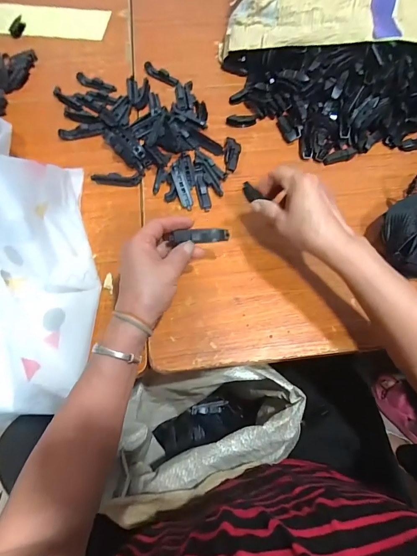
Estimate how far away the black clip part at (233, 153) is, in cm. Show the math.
Opposite edges: (232, 137), (232, 173)
Real span ≈ 5.8 cm
Span in the image = 173 - 137 = 36 px
Focal length ≈ 320 px
Depth = focal length × real span / span in the image = 320 × 5.8 / 36 = 51.6 cm
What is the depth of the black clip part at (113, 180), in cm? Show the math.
Opposite edges: (90, 179), (141, 179)
Real span ≈ 8.1 cm
Span in the image = 141 - 90 = 51 px
Depth = focal length × real span / span in the image = 320 × 8.1 / 51 = 50.8 cm
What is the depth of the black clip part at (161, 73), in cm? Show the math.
Opposite edges: (143, 65), (179, 83)
Real span ≈ 7.5 cm
Span in the image = √((179 - 143)² + (83 - 65)²) = 40 px
Depth = focal length × real span / span in the image = 320 × 7.5 / 40 = 60.0 cm
